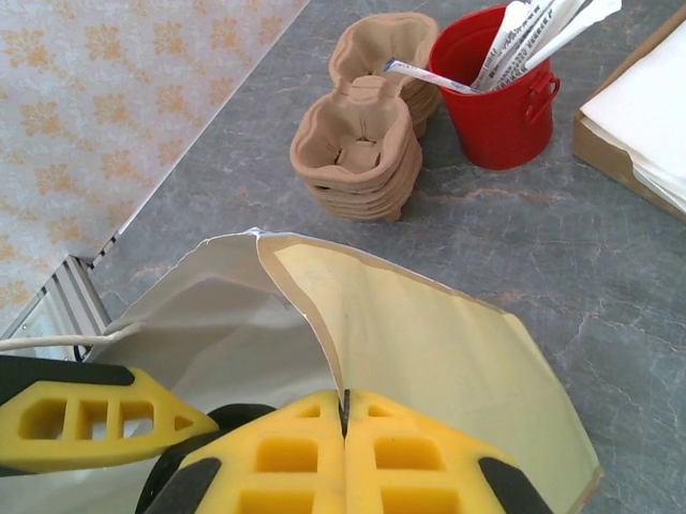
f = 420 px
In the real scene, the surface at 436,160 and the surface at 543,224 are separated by 13.6 cm, point to point.
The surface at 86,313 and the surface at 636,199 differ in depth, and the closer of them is the surface at 636,199.
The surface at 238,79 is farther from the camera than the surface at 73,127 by 13.1 cm.
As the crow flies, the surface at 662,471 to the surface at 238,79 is 78.8 cm.
